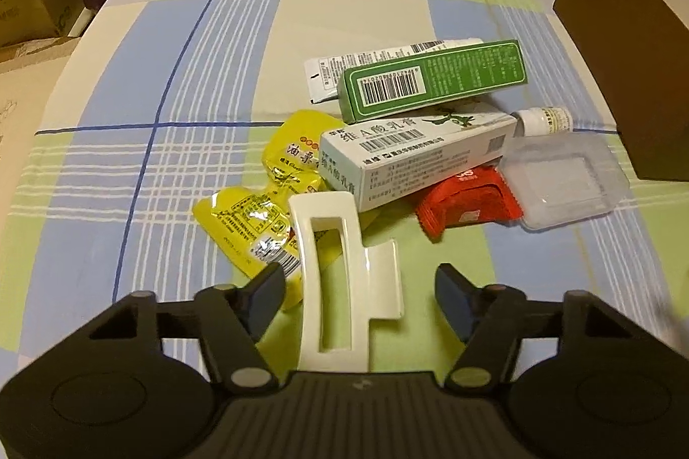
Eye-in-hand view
Input: Must the red packet go left or right to be in the horizontal centre of the picture?
Output: Left
Input: Horizontal direction for moving the white hair clip to the small white bottle? (left/right)
Output: Right
Input: Quick check: is the red packet too wide for fingers that open to 6.3 centimetres?
Output: No
